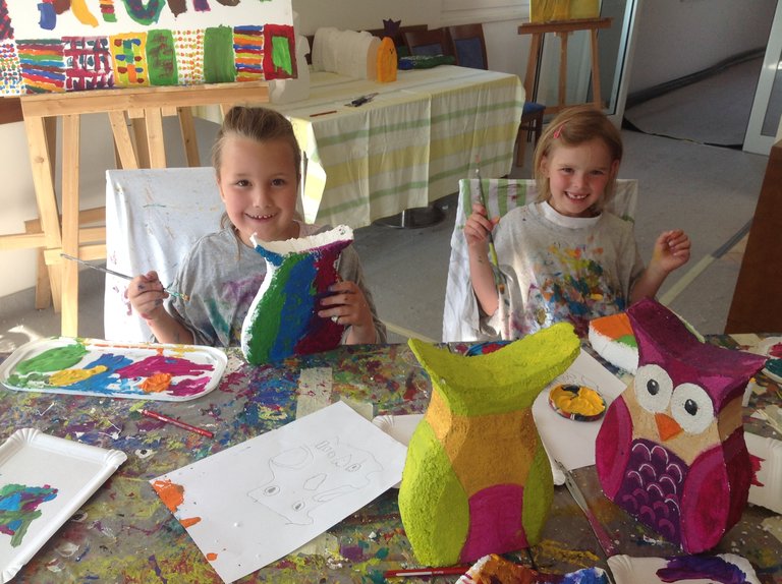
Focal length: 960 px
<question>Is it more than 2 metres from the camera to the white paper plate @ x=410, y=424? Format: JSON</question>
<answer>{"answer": false}</answer>
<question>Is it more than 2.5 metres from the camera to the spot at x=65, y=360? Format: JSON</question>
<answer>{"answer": false}</answer>
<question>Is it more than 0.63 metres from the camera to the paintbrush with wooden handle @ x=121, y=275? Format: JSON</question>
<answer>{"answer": true}</answer>
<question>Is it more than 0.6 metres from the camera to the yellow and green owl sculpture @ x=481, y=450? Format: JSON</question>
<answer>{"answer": true}</answer>
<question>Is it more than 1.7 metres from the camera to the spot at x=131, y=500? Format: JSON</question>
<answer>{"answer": false}</answer>
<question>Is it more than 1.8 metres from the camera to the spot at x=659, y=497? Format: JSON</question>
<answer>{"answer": false}</answer>
